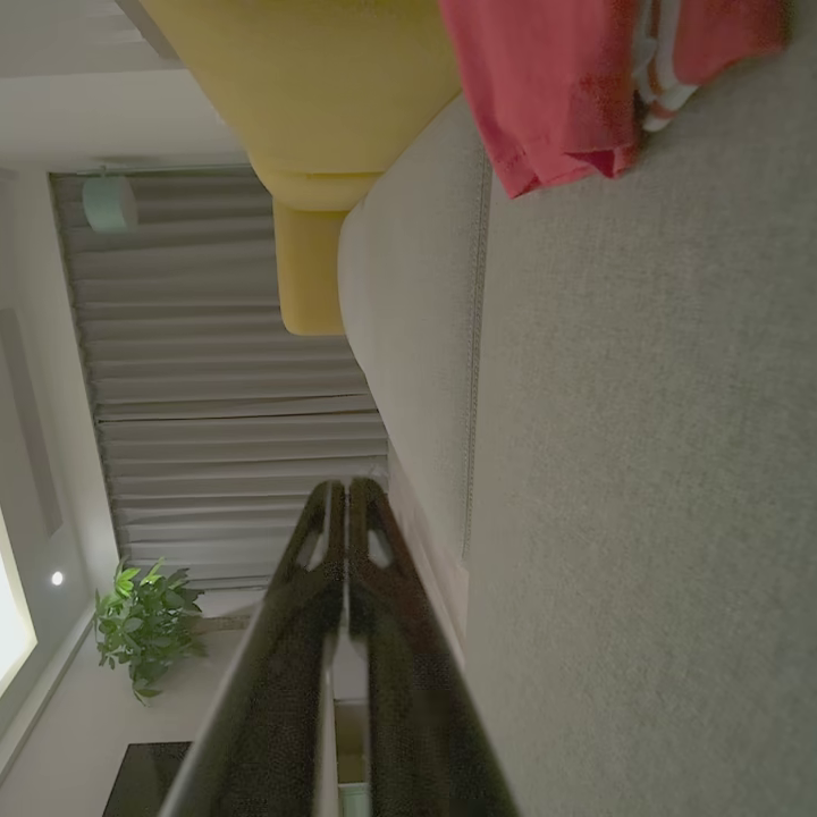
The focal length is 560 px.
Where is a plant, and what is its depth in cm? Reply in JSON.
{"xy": [145, 614], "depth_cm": 337.5}
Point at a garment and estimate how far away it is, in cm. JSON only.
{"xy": [570, 123], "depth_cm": 15.0}
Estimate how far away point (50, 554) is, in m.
3.797
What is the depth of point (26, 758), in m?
2.986
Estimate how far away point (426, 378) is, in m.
0.683
